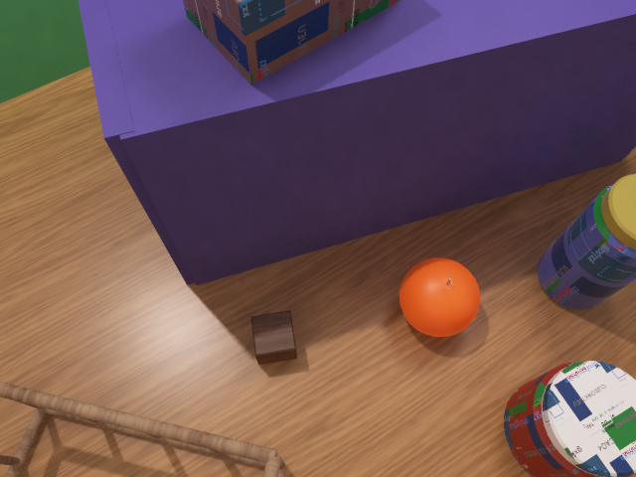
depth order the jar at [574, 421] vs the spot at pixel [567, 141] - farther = spot at pixel [567, 141]
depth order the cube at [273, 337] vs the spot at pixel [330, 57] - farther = cube at [273, 337]
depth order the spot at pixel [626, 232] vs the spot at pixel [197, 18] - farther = spot at pixel [626, 232]
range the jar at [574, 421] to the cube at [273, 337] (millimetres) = 244
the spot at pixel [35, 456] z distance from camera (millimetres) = 455
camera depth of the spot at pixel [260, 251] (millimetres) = 506
